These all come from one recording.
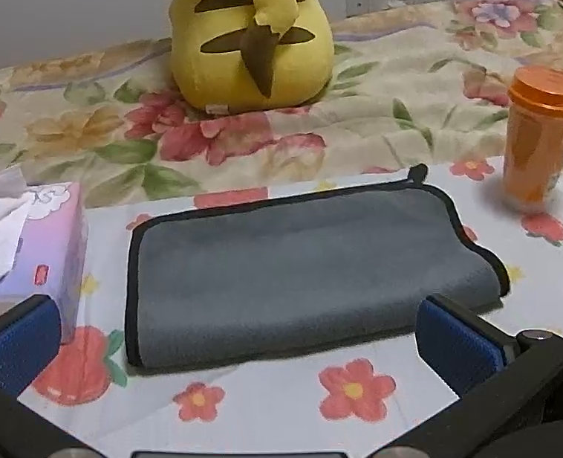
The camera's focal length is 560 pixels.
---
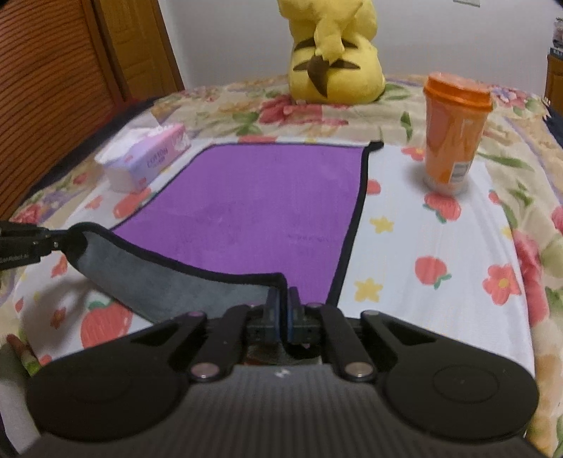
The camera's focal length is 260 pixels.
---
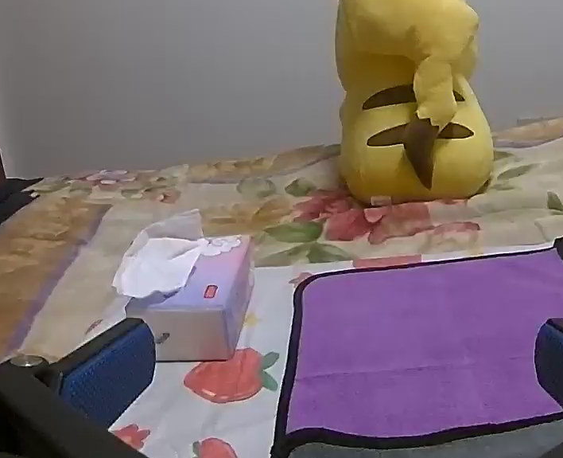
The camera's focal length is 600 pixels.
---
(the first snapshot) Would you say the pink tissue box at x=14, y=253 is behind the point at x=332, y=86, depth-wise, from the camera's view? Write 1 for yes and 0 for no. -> 0
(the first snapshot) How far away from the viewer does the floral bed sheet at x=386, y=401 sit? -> 36.0 cm
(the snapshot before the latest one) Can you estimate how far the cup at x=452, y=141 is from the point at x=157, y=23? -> 201.8 cm
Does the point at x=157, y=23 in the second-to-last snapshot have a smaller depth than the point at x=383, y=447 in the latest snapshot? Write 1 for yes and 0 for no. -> 0
